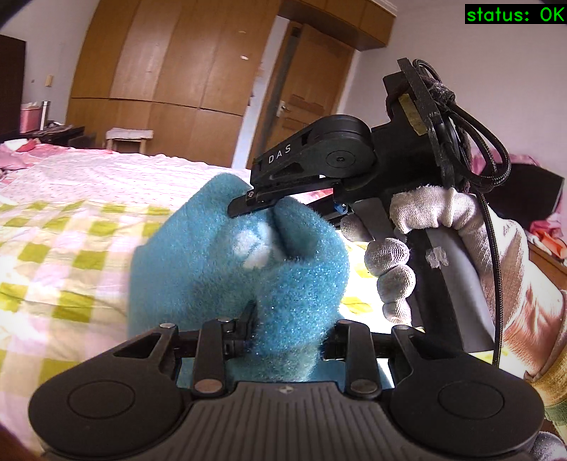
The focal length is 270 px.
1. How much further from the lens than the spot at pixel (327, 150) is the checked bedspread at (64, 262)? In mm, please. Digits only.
161
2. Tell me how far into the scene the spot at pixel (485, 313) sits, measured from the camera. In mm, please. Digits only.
104
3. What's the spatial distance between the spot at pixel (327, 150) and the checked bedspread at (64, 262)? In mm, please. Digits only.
406
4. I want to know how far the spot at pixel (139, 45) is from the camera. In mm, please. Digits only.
1472
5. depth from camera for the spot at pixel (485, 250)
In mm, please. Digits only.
111
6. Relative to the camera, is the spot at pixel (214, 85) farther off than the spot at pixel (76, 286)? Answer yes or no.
yes
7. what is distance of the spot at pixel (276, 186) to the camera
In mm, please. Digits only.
186
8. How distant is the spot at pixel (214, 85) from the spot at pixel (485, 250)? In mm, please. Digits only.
2386
